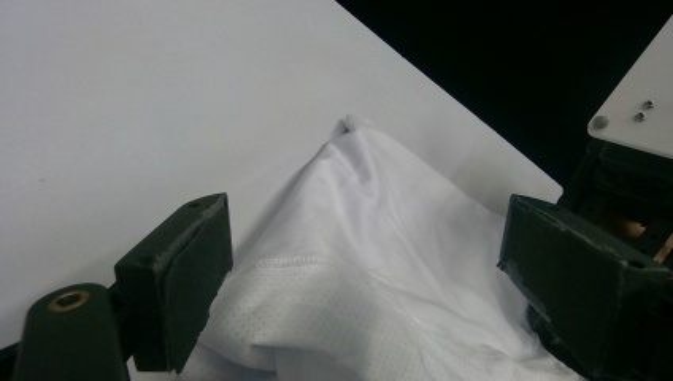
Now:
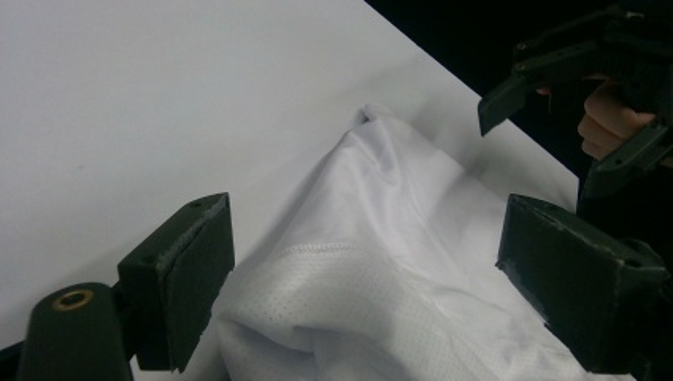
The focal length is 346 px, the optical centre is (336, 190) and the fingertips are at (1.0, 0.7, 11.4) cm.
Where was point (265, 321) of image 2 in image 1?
[222, 339]
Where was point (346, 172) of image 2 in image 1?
[321, 184]
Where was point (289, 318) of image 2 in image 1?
[246, 336]
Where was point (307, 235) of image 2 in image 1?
[273, 249]
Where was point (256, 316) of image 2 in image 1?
[212, 334]
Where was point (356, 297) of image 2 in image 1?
[319, 313]
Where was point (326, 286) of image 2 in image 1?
[288, 302]
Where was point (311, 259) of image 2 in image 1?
[276, 274]
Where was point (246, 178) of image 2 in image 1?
[228, 185]
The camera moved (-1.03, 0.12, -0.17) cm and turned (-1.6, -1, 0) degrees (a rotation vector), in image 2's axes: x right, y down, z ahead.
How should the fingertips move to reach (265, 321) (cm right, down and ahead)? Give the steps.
Same point in image 1: (222, 339)
Lens distortion: small
Corrected for the turn = (222, 339) rotated by (1.6, 1, 0) degrees = (230, 327)
Disparity in x = 230 − 265 = -35 px
Pixels from centre = 230 − 336 = -106 px
Depth = (focal length × move right − pixels from centre × move ahead) ÷ disparity = (346 × (-1.03) − (-106) × (-0.17)) ÷ (-35) = (-356.38 − 18.02) ÷ (-35) = -374.4 ÷ (-35) = 10.7 cm
Right of the camera = (x − centre x) × depth ÷ focal length = (265 − 336) × 10.7 ÷ 346 = -2.2 cm
Down from the camera = (y − centre y) × depth ÷ focal length = (321 − 190) × 10.7 ÷ 346 = 4.1 cm
From the fingertips = (right, down, depth) − fingertips = (-2.2, 4.1, 10.7) − (1.0, 0.7, 11.4) = (-3.2, 3.4, -0.7) cm
Would the fingertips close on that exact spot? no
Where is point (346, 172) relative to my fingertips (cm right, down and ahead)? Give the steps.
Same point in image 1: (321, 184)
Lens distortion: small
Corrected for the turn = (321, 184) rotated by (1.6, 1, 0) degrees = (327, 174)
Disparity in x = 327 − 346 = -19 px
Pixels from centre = 327 − 336 = -9 px
Depth = (focal length × move right − pixels from centre × move ahead) ÷ disparity = (346 × (-1.03) − (-9) × (-0.17)) ÷ (-19) = (-356.38 − 1.53) ÷ (-19) = -357.91 ÷ (-19) = 18.8 cm
Right of the camera = (x − centre x) × depth ÷ focal length = (346 − 336) × 18.8 ÷ 346 = 0.5 cm
Down from the camera = (y − centre y) × depth ÷ focal length = (172 − 190) × 18.8 ÷ 346 = -1.0 cm
From the fingertips = (right, down, depth) − fingertips = (0.5, -1.0, 18.8) − (1.0, 0.7, 11.4) = (-0.5, -1.7, 7.4) cm
Would the fingertips close on that exact spot? no
